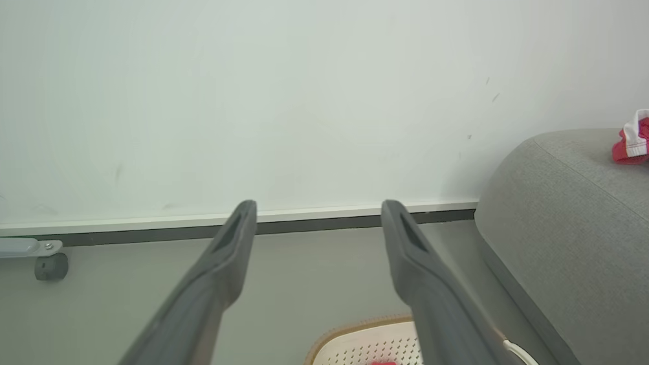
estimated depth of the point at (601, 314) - 42 cm
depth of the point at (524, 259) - 55 cm
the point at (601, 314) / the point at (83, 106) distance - 88 cm
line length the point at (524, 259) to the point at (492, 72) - 37 cm
